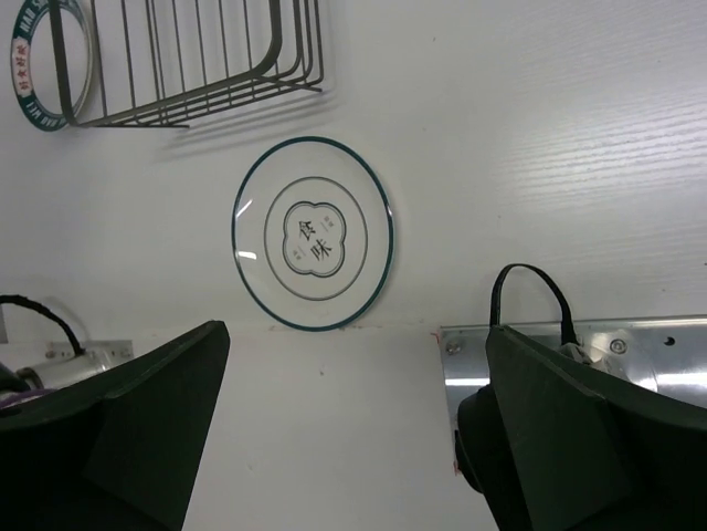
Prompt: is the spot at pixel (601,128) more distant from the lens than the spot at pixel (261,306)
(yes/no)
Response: No.

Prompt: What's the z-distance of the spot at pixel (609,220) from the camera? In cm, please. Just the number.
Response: 31

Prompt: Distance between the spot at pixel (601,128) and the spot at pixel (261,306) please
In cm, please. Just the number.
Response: 34

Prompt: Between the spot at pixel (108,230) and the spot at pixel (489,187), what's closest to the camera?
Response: spot at pixel (489,187)

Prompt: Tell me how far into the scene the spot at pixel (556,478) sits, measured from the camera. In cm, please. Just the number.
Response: 10

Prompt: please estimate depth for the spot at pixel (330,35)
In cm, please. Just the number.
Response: 39

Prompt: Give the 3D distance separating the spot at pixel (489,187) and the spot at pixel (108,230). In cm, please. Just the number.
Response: 49

